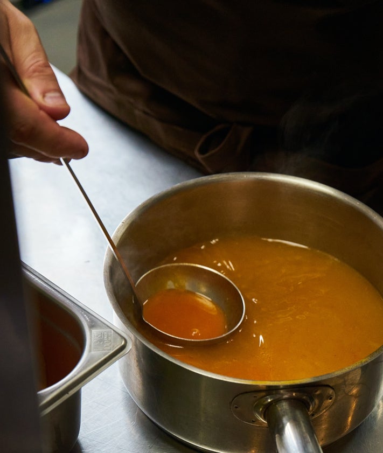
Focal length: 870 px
Query: Need depth of the ladle handle near (101, 225) from the camera. In meters, please. Just the number.
Result: 0.715
